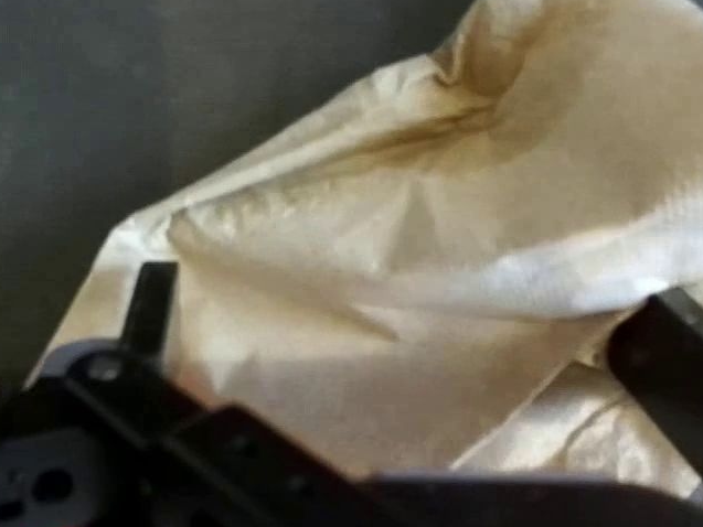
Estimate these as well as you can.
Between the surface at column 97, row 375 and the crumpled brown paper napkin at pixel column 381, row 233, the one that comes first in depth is the surface at column 97, row 375.
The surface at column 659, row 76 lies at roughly 13.8 cm from the camera.
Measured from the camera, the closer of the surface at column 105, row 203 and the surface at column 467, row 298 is the surface at column 467, row 298.
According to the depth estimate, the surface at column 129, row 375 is 11.1 cm from the camera.
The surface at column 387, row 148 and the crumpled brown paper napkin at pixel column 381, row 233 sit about 1.9 cm from each other.
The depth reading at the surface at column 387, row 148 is 16.3 cm.
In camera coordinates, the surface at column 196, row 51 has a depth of 16.8 cm.
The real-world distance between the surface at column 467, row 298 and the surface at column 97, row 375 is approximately 7.2 cm.
